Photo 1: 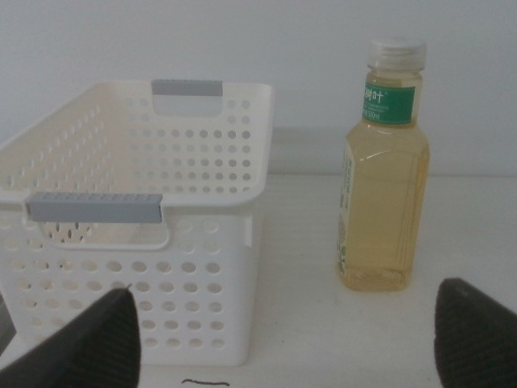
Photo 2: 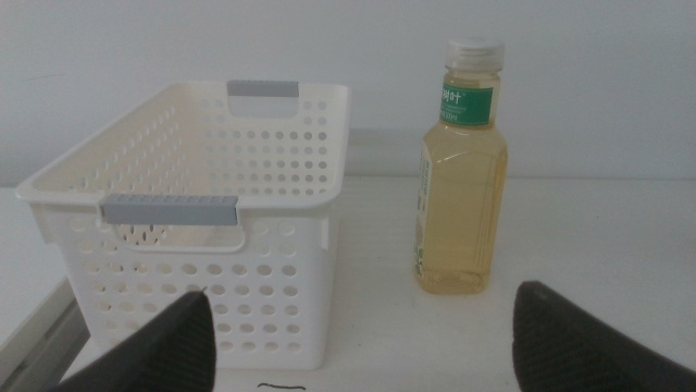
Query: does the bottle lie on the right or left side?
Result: right
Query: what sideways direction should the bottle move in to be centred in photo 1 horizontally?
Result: left
